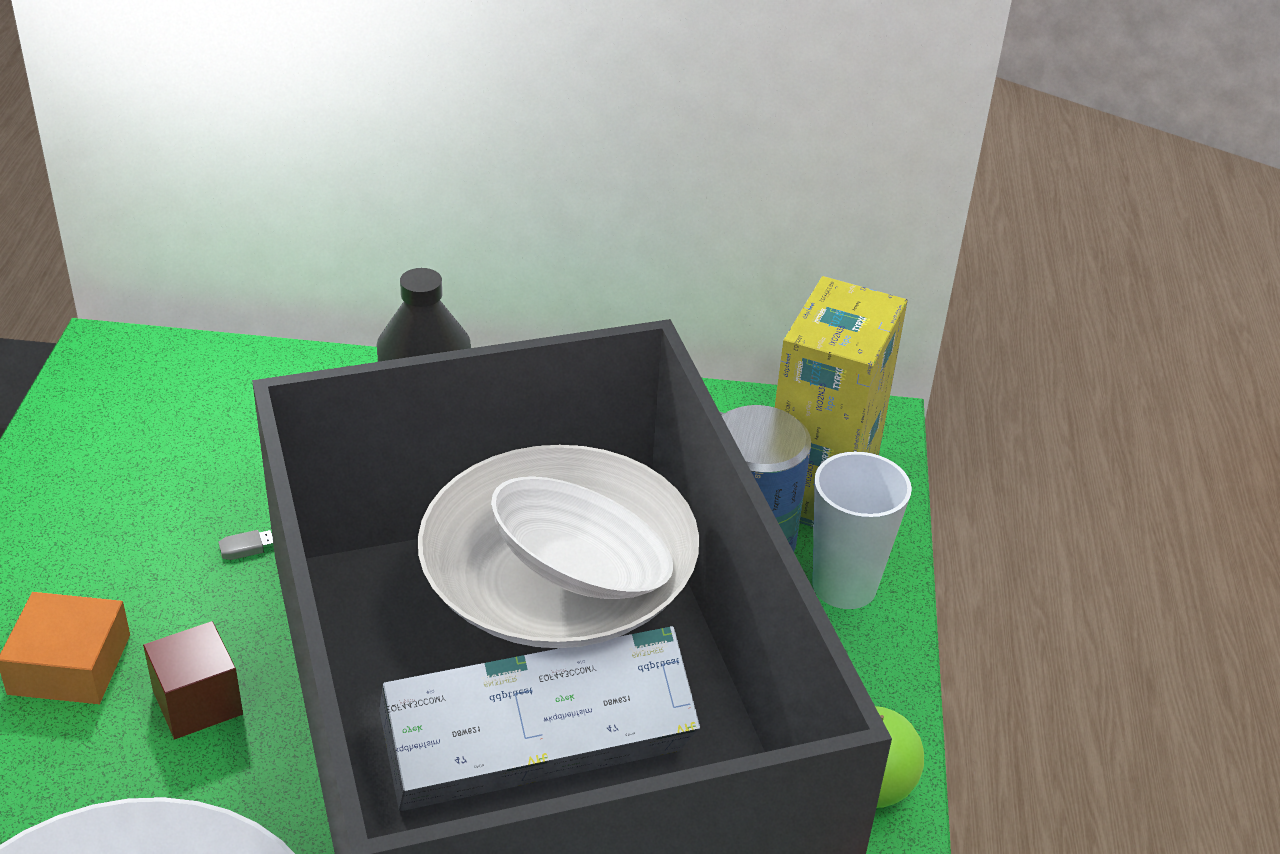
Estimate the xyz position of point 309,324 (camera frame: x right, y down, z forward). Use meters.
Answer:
(-0.293, -0.091, 1.488)

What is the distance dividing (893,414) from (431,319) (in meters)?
0.424

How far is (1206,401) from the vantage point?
293.7cm

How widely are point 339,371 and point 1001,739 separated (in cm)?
145.6

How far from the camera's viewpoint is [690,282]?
142.2 centimetres

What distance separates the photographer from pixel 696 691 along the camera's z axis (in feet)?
3.837

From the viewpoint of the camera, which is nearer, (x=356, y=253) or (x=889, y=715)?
(x=889, y=715)

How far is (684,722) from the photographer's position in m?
1.069

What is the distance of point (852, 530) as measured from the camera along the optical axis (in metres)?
1.179

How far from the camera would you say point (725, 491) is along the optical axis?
112.5 cm

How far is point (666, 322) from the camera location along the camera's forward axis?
1.216 meters

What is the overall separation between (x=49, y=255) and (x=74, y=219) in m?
1.777

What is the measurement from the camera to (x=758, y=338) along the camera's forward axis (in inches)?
57.20

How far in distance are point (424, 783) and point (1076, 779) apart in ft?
4.856

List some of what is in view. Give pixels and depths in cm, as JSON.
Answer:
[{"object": "bowl", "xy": [511, 588], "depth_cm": 113.7}]

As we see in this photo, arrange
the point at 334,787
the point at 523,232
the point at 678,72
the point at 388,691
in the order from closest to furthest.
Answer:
1. the point at 334,787
2. the point at 388,691
3. the point at 678,72
4. the point at 523,232

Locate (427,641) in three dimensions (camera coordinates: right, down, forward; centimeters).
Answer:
(-15.1, 15.2, 119.3)

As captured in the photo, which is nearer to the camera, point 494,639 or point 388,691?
point 388,691
